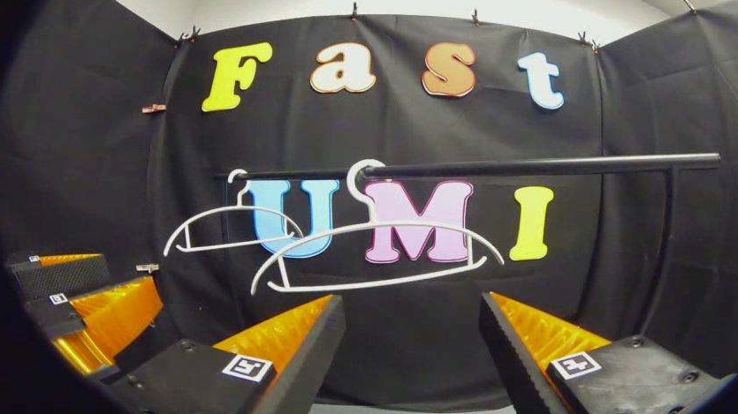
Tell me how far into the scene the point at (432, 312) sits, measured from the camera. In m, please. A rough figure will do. 0.89
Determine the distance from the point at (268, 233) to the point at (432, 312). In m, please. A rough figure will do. 0.63
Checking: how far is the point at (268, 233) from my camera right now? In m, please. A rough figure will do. 0.92
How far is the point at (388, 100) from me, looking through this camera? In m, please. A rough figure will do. 0.89
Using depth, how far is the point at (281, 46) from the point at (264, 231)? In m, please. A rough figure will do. 0.78
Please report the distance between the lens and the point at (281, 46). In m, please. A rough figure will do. 0.89
